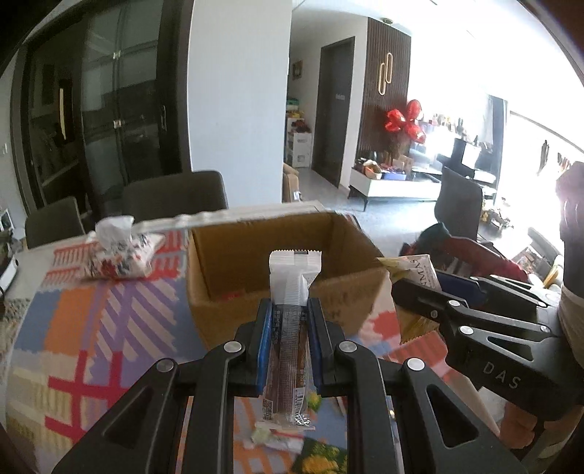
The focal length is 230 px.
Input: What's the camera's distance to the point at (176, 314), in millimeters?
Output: Around 343mm
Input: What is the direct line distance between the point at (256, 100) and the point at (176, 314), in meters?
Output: Around 1.240m
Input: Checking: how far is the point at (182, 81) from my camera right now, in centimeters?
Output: Around 88.2cm
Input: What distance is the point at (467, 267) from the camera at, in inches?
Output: Around 19.3in
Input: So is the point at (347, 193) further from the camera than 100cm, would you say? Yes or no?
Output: Yes
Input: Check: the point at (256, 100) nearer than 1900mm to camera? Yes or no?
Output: Yes
